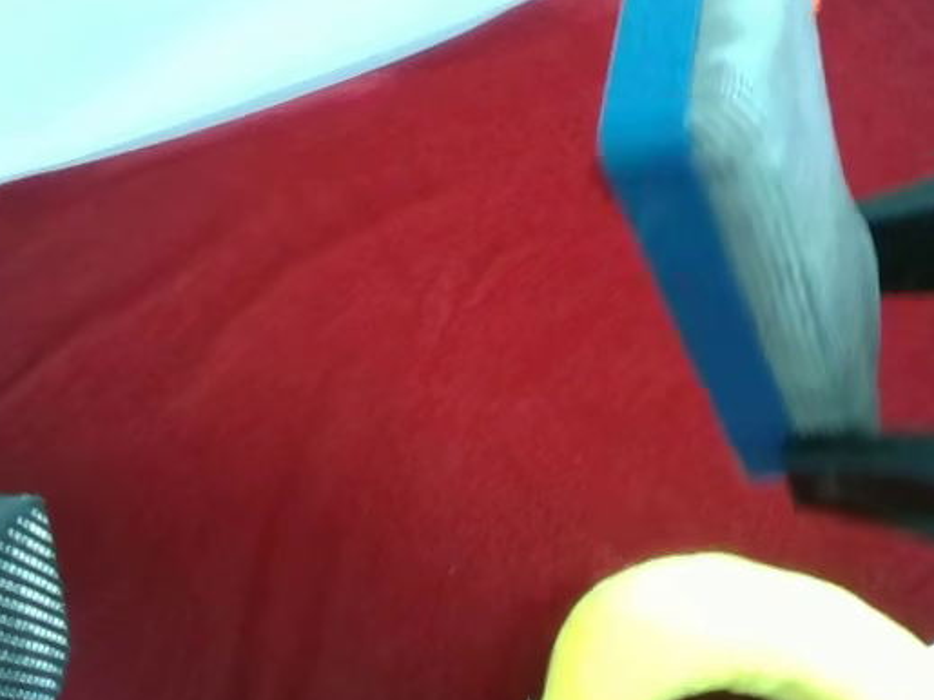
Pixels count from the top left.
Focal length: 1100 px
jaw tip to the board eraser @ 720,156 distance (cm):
7.5
